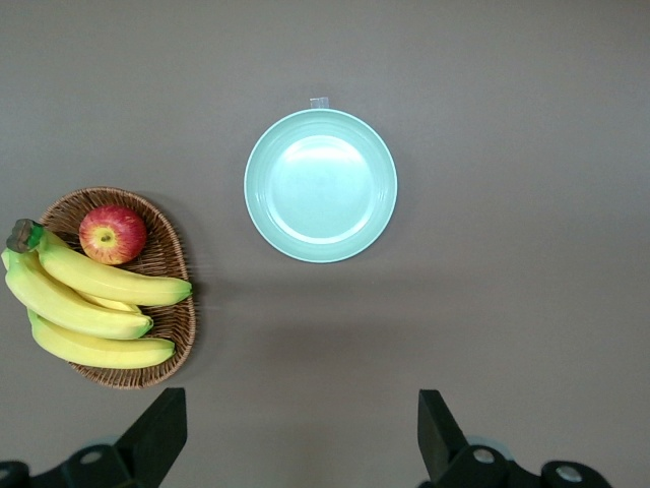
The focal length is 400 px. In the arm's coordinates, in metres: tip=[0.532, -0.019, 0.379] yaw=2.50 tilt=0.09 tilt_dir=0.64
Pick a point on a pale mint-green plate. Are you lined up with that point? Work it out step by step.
Pale mint-green plate: pixel (321, 177)
Where the gripper would land: (327, 247)
Error right in the image ≈ -0.006 m
Error up in the image ≈ 0.093 m
Image right, in the arm's axes = (cos(yaw), sin(yaw)) = (cos(2.50), sin(2.50)) = (-0.801, 0.598)
Image up, in the arm's axes = (-sin(yaw), cos(yaw)) = (-0.598, -0.801)
Move = error right · image right + error up · image up = -0.006 · (-0.801, 0.598) + 0.093 · (-0.598, -0.801) = (-0.051, -0.078) m
New position = tip + move = (0.532, -0.019) + (-0.051, -0.078) = (0.481, -0.097) m
Length of the move = √((-0.051)² + (-0.078)²) = 0.093 m
Lined up (within 0.02 m)? 0.093 ≥ 0.02, so no
